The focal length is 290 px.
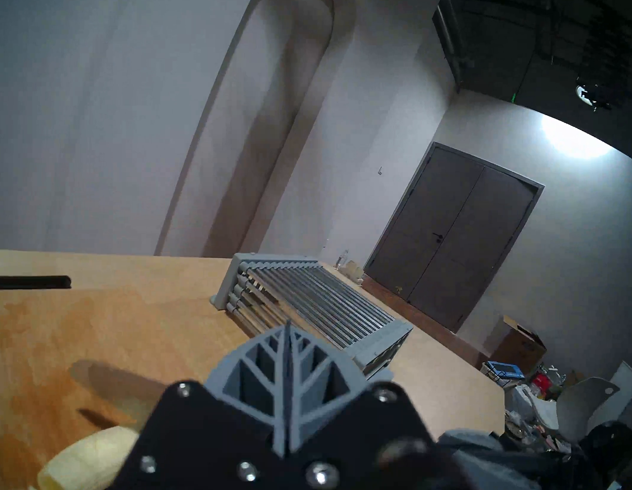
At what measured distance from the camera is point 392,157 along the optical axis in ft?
11.722

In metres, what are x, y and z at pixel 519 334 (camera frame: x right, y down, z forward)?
(2.109, 0.913, 2.818)

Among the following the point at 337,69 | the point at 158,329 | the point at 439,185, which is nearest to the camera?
the point at 158,329

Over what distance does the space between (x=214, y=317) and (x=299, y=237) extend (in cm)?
206.4

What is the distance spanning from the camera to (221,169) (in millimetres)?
1787

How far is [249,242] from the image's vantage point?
2.190 metres

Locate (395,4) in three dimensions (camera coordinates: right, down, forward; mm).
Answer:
(625, -1804, 1970)

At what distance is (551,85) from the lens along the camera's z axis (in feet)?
11.912

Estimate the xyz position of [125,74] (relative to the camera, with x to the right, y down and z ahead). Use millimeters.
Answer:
(-747, -685, 996)

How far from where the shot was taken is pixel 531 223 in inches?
137.84

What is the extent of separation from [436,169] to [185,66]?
3783mm

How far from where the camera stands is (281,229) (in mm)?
2211

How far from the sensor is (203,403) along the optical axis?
6.6cm

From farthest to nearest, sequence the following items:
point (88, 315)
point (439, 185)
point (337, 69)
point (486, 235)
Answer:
point (439, 185) > point (486, 235) > point (337, 69) > point (88, 315)

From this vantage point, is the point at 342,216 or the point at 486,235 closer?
the point at 342,216

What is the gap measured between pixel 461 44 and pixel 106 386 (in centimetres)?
426.7

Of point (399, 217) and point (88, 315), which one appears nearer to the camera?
point (88, 315)

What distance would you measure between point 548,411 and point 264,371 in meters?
2.206

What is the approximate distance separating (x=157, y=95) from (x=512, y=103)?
4.628 meters

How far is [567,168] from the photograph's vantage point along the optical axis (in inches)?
129.24

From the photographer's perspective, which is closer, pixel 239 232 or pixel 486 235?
pixel 239 232

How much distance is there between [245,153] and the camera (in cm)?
187.5

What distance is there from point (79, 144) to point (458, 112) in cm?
458.5
